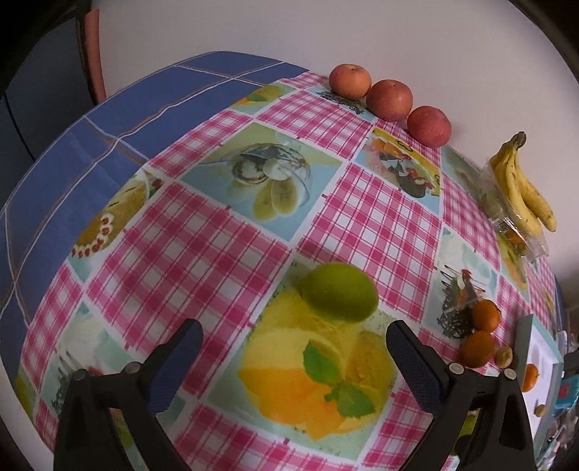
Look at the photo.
The real-world distance between the point at 258,414 and the point at 331,133 is approximately 282 mm.
The real-world distance between the point at 392,338 and the point at 176,234 is approximately 159 mm.
The real-world distance between the point at 392,112 and the point at 176,174 is approximately 321 mm.
Judging by eye, the point at 176,174 is 176 mm from the camera.
The point at 176,234 has a depth from the camera of 152 mm.
In this image, the point at 392,112 is behind the point at 392,338 by roughly 178 mm.
